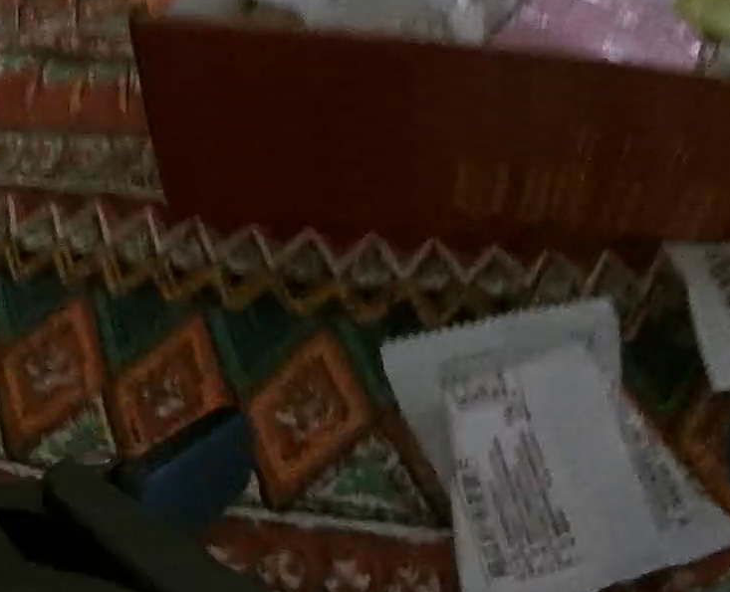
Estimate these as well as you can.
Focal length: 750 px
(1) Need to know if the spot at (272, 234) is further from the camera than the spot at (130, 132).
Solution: no
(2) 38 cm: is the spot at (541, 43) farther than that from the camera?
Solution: no
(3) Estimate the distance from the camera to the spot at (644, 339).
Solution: Maybe 19.7 cm.
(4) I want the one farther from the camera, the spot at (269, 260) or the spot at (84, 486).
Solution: It's the spot at (269, 260).
